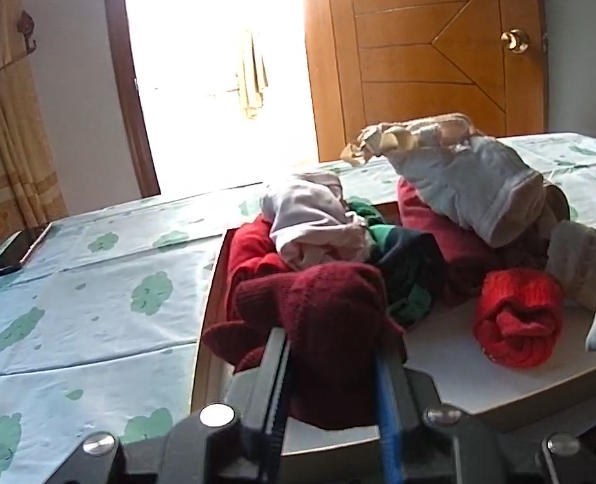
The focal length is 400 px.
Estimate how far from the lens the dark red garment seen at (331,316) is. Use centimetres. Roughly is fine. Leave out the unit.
10
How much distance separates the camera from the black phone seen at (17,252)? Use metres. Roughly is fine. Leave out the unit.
0.49
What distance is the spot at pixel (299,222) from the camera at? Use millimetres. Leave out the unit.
246
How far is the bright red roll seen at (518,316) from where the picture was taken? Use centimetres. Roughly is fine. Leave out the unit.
18
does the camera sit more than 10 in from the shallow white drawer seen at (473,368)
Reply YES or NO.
NO
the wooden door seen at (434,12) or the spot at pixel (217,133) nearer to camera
wooden door seen at (434,12)
